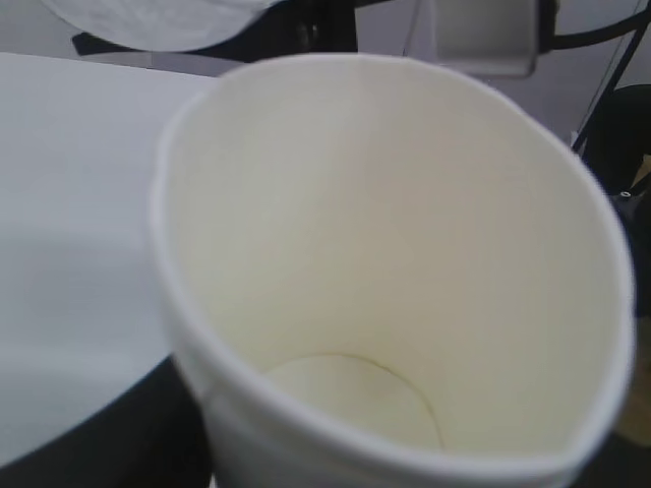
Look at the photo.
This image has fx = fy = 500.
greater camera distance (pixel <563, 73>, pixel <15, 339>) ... pixel <563, 73>
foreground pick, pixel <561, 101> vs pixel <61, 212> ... pixel <61, 212>
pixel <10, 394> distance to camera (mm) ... 202
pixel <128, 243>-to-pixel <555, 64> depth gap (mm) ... 1236
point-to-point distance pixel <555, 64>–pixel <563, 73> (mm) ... 46
